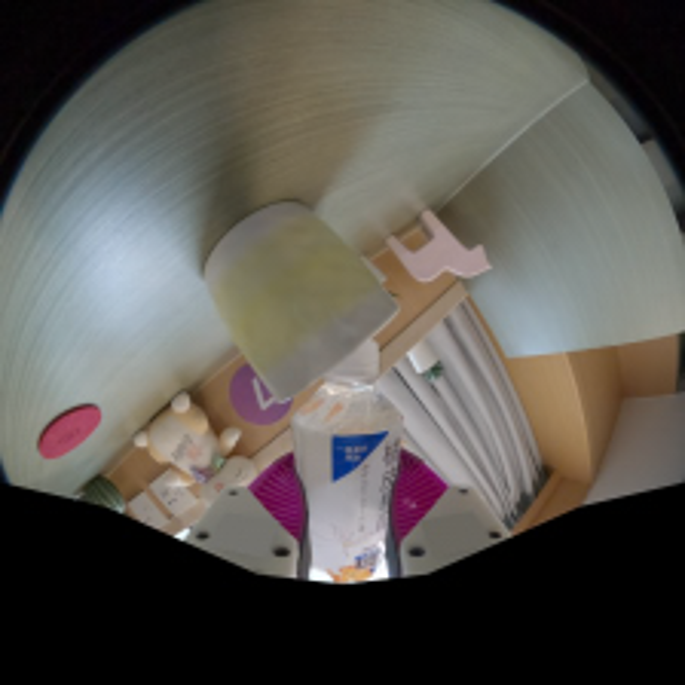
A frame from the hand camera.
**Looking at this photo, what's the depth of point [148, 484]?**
38.2 cm

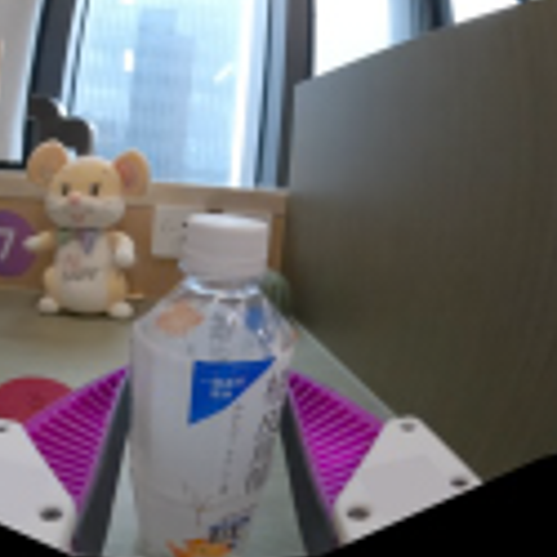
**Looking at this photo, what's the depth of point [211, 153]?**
126.4 cm

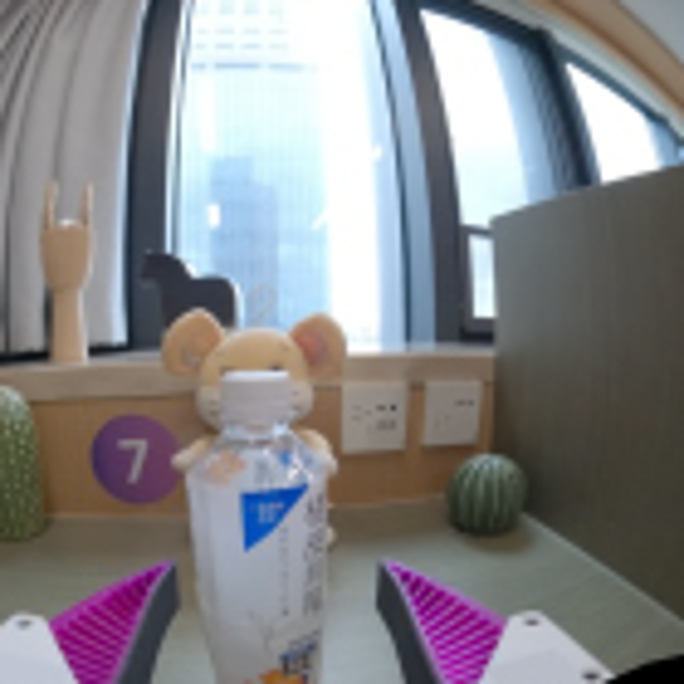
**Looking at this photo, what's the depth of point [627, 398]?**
35.7 cm

